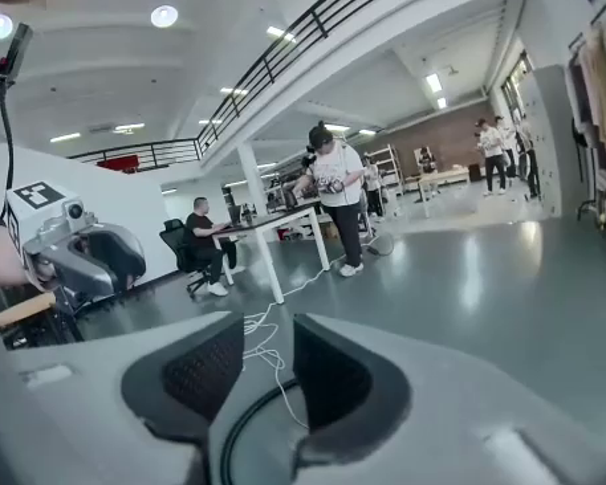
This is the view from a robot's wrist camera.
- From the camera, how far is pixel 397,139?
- 573.3cm.
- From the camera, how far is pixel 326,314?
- 147.9cm.
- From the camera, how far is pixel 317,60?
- 205.1cm.
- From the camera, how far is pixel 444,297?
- 123.9cm.
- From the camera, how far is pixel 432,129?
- 498.9cm.
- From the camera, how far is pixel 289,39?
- 243.9cm.
